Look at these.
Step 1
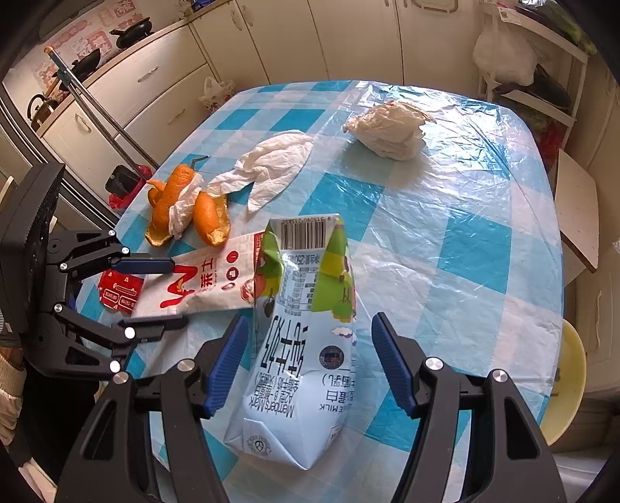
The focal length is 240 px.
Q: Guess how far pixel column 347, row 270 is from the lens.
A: 11.4 cm.
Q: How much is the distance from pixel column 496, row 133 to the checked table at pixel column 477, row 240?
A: 16.2 cm.
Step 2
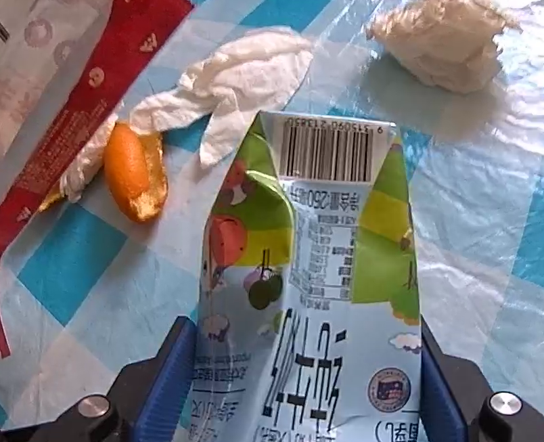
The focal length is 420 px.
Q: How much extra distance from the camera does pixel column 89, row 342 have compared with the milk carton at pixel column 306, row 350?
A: 8.2 cm.
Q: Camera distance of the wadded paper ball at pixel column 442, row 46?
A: 18.7 cm.
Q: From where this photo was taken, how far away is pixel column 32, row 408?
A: 16.0 cm.
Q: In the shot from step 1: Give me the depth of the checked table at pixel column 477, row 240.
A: 14.0 cm.
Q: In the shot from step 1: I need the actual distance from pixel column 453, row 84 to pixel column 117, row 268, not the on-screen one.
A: 114.8 cm.
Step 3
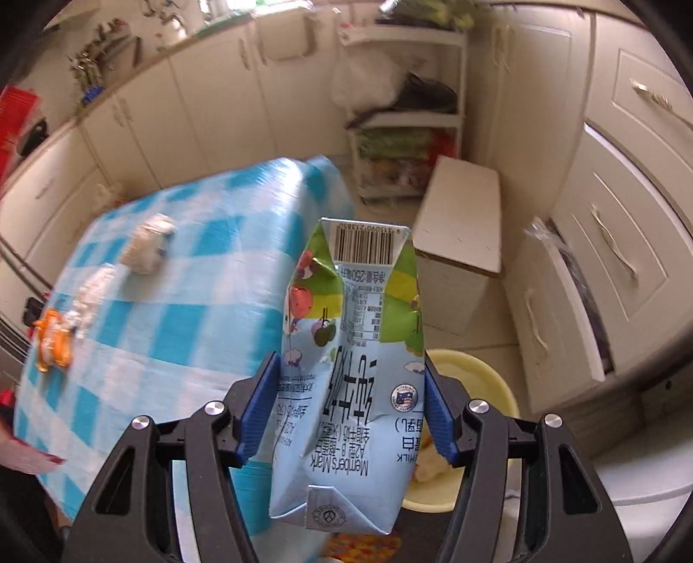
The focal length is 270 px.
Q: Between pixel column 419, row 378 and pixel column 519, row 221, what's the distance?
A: 63.3 cm.
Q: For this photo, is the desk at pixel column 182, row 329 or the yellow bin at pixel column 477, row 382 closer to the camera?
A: The desk.
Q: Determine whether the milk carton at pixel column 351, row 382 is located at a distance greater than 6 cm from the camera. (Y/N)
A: Y.
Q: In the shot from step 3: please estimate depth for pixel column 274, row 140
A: 95.6 cm.
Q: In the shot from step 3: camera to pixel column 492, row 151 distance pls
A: 62.1 cm.
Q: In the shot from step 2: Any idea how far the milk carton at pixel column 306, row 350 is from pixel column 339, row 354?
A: 0.8 cm.
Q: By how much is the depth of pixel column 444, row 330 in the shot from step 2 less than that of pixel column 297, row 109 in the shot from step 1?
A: 13.3 cm.
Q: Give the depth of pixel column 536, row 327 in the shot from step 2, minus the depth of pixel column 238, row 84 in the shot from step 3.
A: -60.0 cm.
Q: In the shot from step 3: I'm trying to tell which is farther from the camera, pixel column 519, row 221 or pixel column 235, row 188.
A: Pixel column 519, row 221.
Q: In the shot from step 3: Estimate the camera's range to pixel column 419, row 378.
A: 9.3 cm.
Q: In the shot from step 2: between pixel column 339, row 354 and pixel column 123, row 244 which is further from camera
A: Pixel column 123, row 244.
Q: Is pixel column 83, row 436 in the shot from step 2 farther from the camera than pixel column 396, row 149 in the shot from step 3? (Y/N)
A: N.
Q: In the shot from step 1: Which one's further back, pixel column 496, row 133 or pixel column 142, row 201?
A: Pixel column 142, row 201.
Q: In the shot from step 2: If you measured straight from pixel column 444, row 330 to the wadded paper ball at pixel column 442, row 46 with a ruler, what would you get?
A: 14.0 cm.
